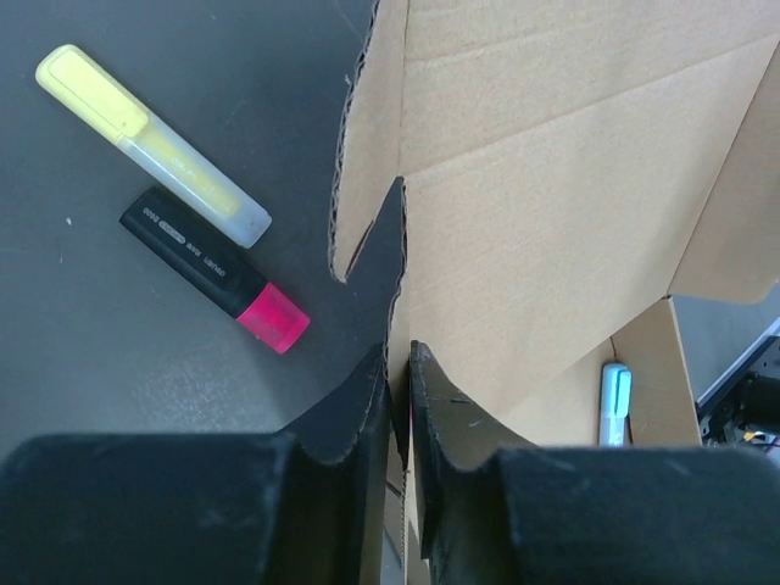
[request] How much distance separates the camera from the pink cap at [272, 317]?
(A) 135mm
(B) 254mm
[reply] B
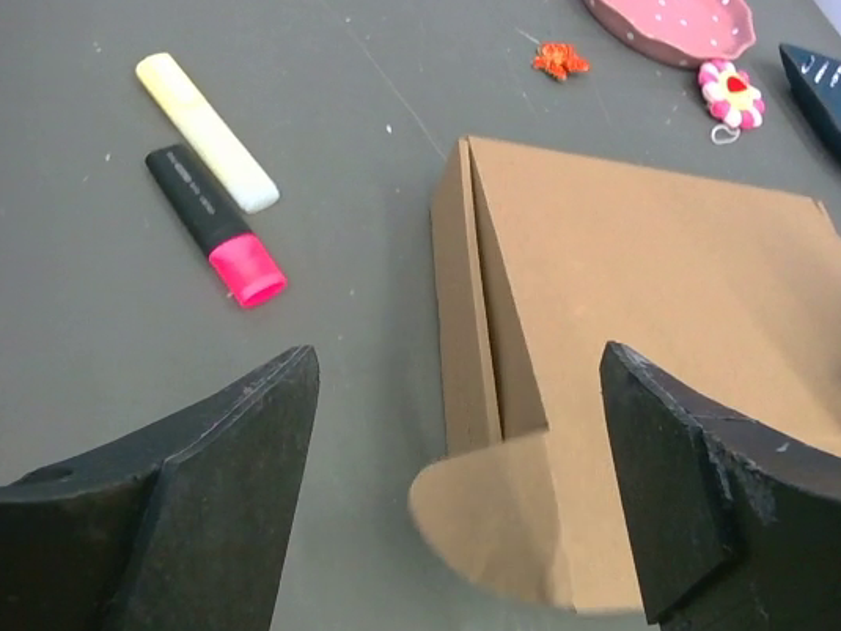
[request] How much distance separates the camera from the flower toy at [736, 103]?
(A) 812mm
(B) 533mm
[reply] B
